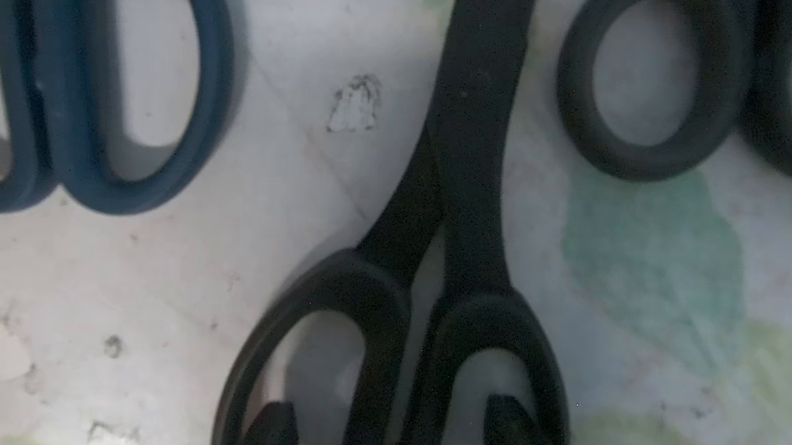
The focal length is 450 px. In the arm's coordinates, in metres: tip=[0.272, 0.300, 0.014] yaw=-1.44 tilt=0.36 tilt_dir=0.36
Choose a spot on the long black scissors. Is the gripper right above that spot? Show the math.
Long black scissors: at (480, 163)
Going straight down, the gripper lands at: (377, 414)
Error right in the picture ~ 0.019 m
Error up in the picture ~ 0.051 m
Picture right, in the arm's axes = (cos(yaw), sin(yaw)) = (cos(-1.44), sin(-1.44)) = (0.130, -0.991)
Picture up, in the arm's axes = (-sin(yaw), cos(yaw)) = (0.991, 0.130)
Move = error right * picture right + error up * picture up = 0.019 * (0.130, -0.991) + 0.051 * (0.991, 0.130) = (0.053, -0.012) m
Target = tip + move = (0.272, 0.300) + (0.053, -0.012) = (0.325, 0.288) m
Distance to move = sqrt(0.053**2 + (-0.012)**2) = 0.054 m
Lined up (within 0.02 m)? 0.054 >= 0.02, so no
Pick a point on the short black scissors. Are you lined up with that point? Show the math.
Short black scissors: at (755, 26)
Going straight down, the gripper lands at: (377, 414)
Error right in the picture ~ 0.066 m
Error up in the picture ~ 0.075 m
Picture right, in the arm's axes = (cos(yaw), sin(yaw)) = (cos(-1.44), sin(-1.44)) = (0.130, -0.991)
Picture up, in the arm's axes = (-sin(yaw), cos(yaw)) = (0.991, 0.130)
Move = error right * picture right + error up * picture up = 0.066 * (0.130, -0.991) + 0.075 * (0.991, 0.130) = (0.083, -0.056) m
Target = tip + move = (0.272, 0.300) + (0.083, -0.056) = (0.355, 0.244) m
Distance to move = sqrt(0.083**2 + (-0.056)**2) = 0.100 m
Lined up (within 0.02 m)? 0.100 >= 0.02, so no
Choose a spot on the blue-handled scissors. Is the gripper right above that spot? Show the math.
Blue-handled scissors: at (51, 5)
Going straight down, the gripper lands at: (377, 414)
Error right in the picture ~ -0.059 m
Error up in the picture ~ 0.077 m
Picture right, in the arm's axes = (cos(yaw), sin(yaw)) = (cos(-1.44), sin(-1.44)) = (0.130, -0.991)
Picture up, in the arm's axes = (-sin(yaw), cos(yaw)) = (0.991, 0.130)
Move = error right * picture right + error up * picture up = -0.059 * (0.130, -0.991) + 0.077 * (0.991, 0.130) = (0.069, 0.068) m
Target = tip + move = (0.272, 0.300) + (0.069, 0.068) = (0.341, 0.368) m
Distance to move = sqrt(0.069**2 + 0.068**2) = 0.097 m
Lined up (within 0.02 m)? 0.097 >= 0.02, so no
